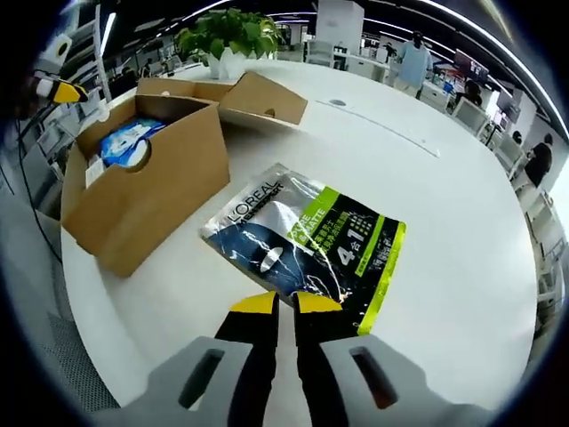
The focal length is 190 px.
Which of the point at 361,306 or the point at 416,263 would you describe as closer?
the point at 361,306

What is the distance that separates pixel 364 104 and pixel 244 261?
0.459 meters

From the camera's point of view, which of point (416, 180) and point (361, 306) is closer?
point (361, 306)

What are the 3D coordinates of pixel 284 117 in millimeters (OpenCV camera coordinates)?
(-2, -118, 219)

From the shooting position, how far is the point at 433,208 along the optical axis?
0.612 ft

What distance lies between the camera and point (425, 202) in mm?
192

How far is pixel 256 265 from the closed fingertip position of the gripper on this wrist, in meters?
0.038

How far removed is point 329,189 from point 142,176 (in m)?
0.173

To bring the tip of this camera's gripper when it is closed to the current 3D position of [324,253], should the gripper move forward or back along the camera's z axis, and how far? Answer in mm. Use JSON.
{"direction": "forward", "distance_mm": 19}

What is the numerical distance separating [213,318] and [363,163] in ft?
0.791

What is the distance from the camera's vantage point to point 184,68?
37.94 inches

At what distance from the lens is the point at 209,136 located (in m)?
0.142

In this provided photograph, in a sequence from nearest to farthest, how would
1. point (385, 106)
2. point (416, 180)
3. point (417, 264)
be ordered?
1. point (417, 264)
2. point (416, 180)
3. point (385, 106)

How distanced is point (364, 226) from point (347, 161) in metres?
0.102

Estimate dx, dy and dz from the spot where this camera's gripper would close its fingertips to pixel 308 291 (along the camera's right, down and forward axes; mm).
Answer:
(6, 4, 0)

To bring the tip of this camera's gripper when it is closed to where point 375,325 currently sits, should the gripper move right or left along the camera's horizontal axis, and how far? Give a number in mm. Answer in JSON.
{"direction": "right", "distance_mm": 59}

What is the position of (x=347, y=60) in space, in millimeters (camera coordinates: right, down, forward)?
(975, -2360, 2137)

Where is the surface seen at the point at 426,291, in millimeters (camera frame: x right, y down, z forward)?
(131, 75, 126)

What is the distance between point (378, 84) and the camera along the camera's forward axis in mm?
612

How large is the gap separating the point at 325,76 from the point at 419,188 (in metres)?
0.623

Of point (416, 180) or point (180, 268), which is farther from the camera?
point (416, 180)

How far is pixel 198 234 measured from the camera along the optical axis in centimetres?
15.7

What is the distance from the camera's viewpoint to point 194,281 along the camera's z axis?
0.130 m

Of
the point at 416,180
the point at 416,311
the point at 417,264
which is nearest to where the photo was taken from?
the point at 416,311

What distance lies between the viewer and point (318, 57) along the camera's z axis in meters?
2.322

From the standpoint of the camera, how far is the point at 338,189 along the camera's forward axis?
0.644ft

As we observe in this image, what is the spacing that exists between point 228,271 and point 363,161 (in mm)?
211
